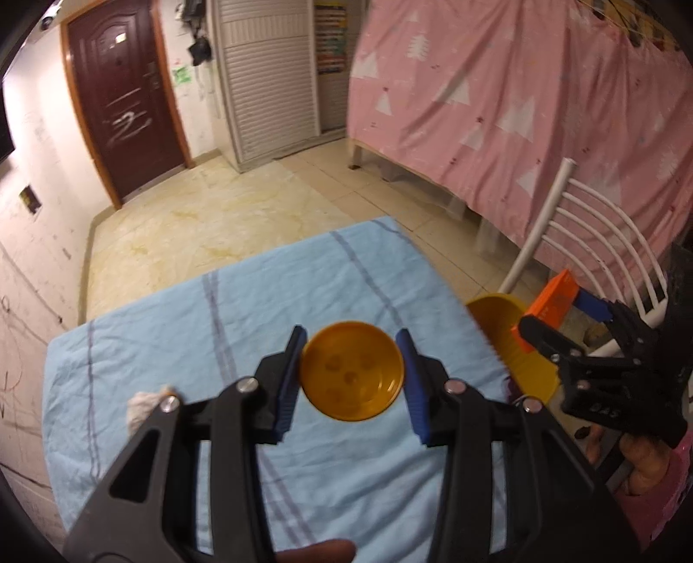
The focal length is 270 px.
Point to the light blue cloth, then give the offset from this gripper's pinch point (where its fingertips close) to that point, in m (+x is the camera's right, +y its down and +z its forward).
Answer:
(243, 312), offset (-0.110, 0.005, 0.126)

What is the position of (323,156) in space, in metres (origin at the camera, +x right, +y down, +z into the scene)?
(-0.218, -0.951, 2.029)

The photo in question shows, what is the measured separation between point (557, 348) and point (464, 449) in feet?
0.41

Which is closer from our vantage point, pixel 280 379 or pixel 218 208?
pixel 280 379

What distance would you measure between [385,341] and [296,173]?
1955mm

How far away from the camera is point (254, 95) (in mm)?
1524

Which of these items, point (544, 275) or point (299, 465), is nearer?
point (299, 465)

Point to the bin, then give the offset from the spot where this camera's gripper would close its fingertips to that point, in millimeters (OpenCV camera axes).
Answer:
[498,321], offset (274, 53, 305)

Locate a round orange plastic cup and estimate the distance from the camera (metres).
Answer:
(352, 376), 0.101 metres

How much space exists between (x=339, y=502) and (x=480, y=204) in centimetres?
132.1

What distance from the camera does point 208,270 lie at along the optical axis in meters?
1.28

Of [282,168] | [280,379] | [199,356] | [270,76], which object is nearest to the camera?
[280,379]

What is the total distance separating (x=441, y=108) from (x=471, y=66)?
0.968ft

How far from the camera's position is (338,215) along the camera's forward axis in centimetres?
154.4

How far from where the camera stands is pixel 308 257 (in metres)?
0.30

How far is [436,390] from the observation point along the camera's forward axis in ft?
0.25

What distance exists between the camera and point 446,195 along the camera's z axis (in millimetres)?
1496

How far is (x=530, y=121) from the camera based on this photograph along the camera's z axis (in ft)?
2.72

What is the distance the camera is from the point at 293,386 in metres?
0.09

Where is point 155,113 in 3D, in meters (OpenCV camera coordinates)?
(-1.655, -1.363, 1.499)

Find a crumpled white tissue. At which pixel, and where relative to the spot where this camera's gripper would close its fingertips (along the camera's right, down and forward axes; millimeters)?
[141,405], offset (-176, 77, 22)
